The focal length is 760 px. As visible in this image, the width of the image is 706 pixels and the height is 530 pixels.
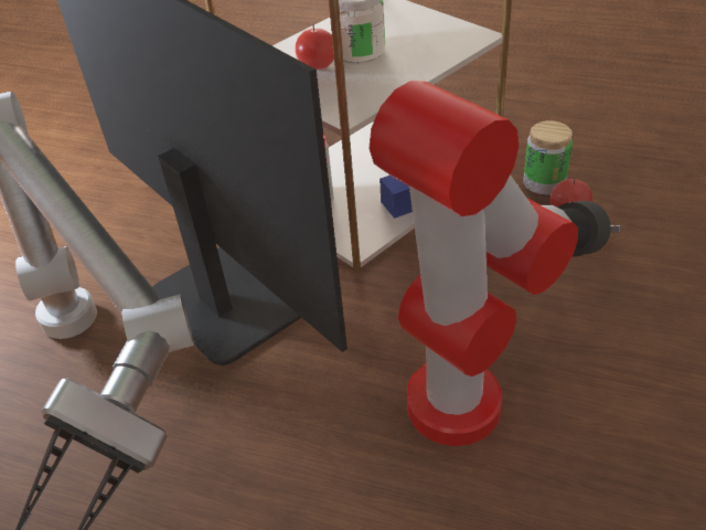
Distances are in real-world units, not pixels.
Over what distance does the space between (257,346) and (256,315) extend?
5.6 cm

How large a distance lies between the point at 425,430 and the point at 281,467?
0.619ft

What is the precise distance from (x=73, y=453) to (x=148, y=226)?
462 millimetres

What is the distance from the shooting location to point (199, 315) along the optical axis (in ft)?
3.803

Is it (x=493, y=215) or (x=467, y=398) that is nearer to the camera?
(x=493, y=215)

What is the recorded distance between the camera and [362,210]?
131.6 centimetres

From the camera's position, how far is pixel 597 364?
1.051 metres

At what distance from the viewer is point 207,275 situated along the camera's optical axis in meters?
1.093

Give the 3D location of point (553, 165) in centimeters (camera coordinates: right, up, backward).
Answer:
(33.6, 16.8, -127.8)

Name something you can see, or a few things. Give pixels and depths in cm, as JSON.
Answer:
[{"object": "jar", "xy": [547, 156], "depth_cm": 126.7}, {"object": "block", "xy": [395, 197], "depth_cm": 126.5}, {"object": "monitor", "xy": [220, 163], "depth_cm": 92.0}]

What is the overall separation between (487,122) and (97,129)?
115.1 cm

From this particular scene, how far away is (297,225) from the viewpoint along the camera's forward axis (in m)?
0.836

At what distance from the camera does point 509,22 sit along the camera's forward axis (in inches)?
47.15

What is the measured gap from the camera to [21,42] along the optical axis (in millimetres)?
1916

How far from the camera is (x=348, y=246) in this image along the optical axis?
1.250 meters

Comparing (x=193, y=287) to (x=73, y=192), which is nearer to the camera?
(x=73, y=192)

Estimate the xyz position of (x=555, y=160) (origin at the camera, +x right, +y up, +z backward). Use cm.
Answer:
(33.8, 17.4, -127.2)

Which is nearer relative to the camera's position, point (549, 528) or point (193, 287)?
point (549, 528)
